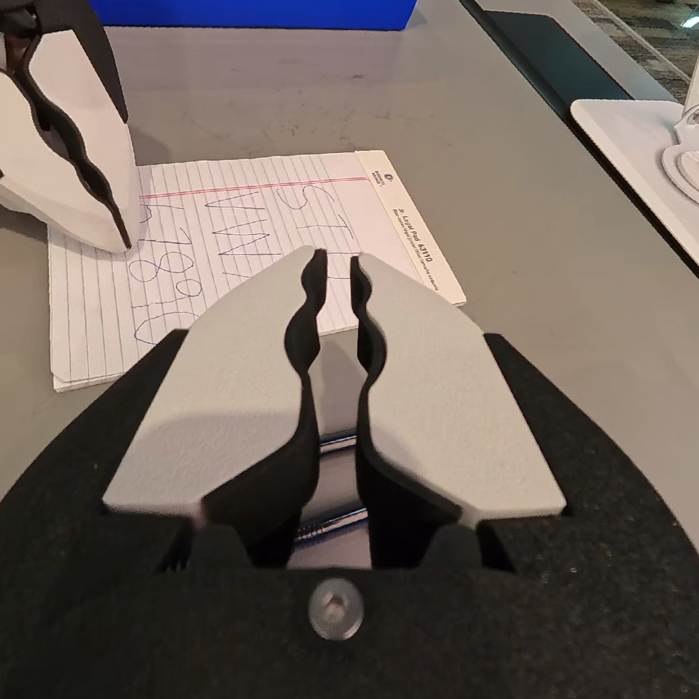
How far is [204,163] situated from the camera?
261 millimetres

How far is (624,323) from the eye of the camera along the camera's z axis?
0.281 metres

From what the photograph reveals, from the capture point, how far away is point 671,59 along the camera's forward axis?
240.3cm

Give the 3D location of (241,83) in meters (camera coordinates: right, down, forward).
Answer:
(-0.078, -0.195, 0.304)

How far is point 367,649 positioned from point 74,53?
232 mm

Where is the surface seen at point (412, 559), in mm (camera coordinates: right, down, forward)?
(24, 79, 192)

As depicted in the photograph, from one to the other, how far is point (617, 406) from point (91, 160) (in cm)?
28.4

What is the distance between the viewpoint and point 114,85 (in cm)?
18.8

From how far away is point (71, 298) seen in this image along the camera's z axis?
0.670ft

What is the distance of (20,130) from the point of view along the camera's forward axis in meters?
0.164

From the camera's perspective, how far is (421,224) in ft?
0.914

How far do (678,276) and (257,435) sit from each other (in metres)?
0.348

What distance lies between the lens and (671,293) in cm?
30.4

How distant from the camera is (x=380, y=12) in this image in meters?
0.364

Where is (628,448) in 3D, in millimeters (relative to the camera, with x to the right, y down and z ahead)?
(140, 46, 241)
